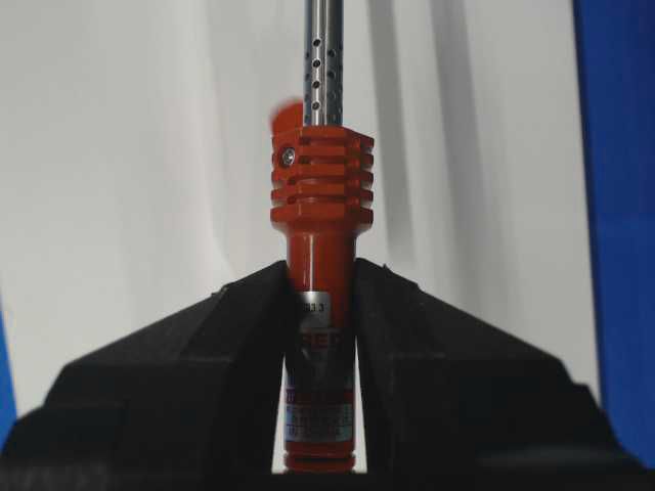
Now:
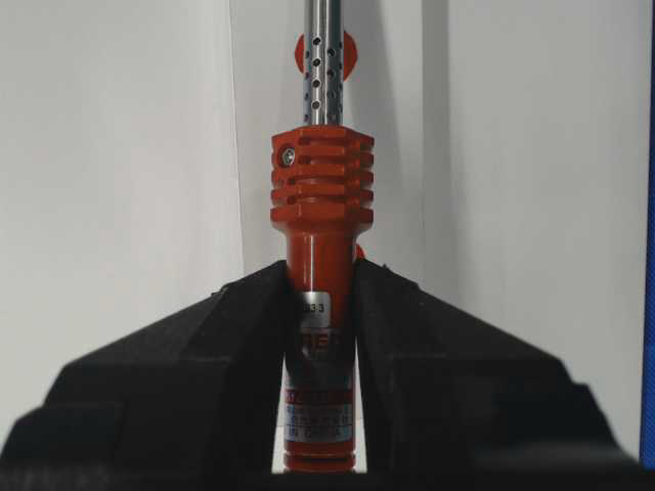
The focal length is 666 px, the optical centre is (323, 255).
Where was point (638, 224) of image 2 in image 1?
[575, 104]
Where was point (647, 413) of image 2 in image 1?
[603, 289]
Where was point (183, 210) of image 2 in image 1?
[174, 98]
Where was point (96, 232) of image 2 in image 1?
[99, 119]
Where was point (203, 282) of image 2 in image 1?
[193, 162]
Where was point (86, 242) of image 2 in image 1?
[90, 128]
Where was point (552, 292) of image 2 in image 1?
[503, 166]
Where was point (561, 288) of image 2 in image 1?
[511, 163]
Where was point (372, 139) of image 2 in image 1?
on the gripper
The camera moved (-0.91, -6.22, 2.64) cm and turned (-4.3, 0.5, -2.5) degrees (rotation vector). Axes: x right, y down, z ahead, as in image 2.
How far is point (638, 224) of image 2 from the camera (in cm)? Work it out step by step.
Same point in image 1: (575, 104)
Lens distortion: small
With the camera's turn undone = (575, 104) rotated by (4.3, -0.5, 2.5) degrees = (581, 62)
Disparity in y = 62 - 224 = -162 px
Pixels from centre = 62 - 255 = -193 px
Depth = (focal length * move down - pixels from centre * move ahead) / disparity = (666 * (-6.22) - (-193) * 2.64) / (-162) = (-4142.52 - (-509.52)) / (-162) = -3633 / (-162) = 22.4 cm
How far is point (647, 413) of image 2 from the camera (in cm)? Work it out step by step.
Same point in image 1: (603, 289)
Lens distortion: small
With the camera's turn undone = (603, 289) rotated by (4.3, -0.5, 2.5) degrees = (595, 251)
Disparity in y = 251 - 413 = -162 px
Pixels from centre = 251 - 255 = -4 px
Depth = (focal length * move down - pixels from centre * move ahead) / disparity = (666 * (-6.22) - (-4) * 2.64) / (-162) = (-4142.52 - (-10.56)) / (-162) = -4131.96 / (-162) = 25.5 cm
